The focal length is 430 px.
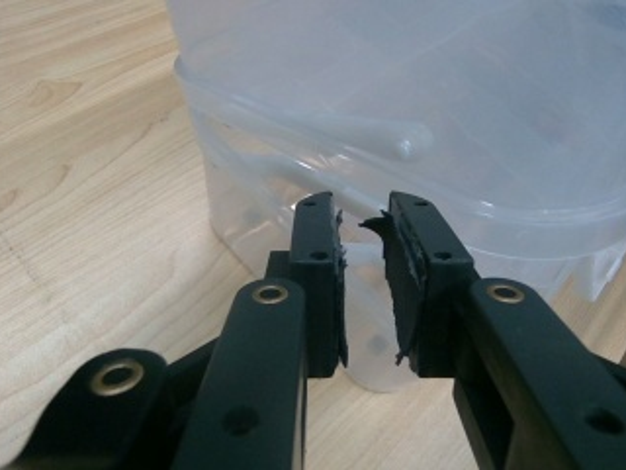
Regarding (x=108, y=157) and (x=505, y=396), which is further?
(x=108, y=157)

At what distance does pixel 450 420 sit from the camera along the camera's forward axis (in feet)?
0.82

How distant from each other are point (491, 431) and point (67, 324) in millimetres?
243

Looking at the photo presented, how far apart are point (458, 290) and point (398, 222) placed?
28mm

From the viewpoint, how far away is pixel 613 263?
256mm

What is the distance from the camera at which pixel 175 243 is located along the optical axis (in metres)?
0.28

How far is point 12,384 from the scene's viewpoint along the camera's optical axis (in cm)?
22.6

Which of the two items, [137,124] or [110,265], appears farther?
[137,124]

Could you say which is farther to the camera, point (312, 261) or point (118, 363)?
point (312, 261)

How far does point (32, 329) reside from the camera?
0.785ft

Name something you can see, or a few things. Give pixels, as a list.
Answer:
- box wall (464,108)

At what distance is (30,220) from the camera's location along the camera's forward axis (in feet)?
0.88

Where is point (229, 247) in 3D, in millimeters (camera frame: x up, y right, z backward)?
(-8, -54, -280)

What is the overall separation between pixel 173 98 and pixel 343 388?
246mm

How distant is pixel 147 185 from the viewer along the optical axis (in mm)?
293

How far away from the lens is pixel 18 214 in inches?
10.60

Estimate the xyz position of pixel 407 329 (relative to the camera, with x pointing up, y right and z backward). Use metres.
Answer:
(-0.020, 0.020, -0.089)

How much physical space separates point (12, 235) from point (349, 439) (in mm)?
233
